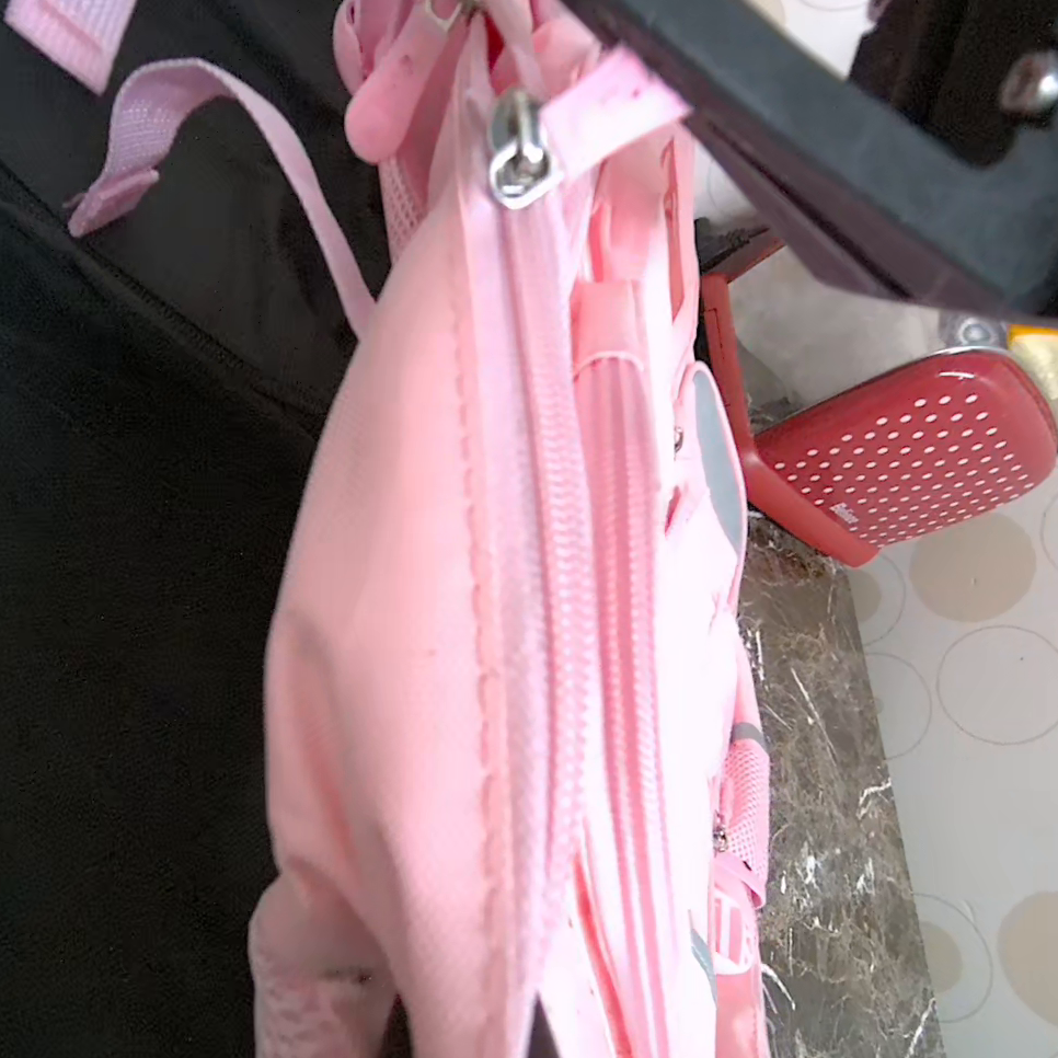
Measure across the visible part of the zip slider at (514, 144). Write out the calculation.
Actual size: about 1.3 cm
Edges: (501, 95), (530, 204)
Size in the image = sqrt((530 - 501)^2 + (204 - 95)^2) = 113 px
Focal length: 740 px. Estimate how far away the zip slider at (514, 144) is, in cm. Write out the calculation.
Distance from the camera = focal length * actual size / size in the image = 740 * 1.3 / 113 = 8.5 cm
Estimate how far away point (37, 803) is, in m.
0.152
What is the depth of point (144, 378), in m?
0.194
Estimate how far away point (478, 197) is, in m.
0.086
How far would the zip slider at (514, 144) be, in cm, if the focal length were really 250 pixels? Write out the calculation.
Distance from the camera = focal length * actual size / size in the image = 250 * 1.3 / 113 = 2.9 cm
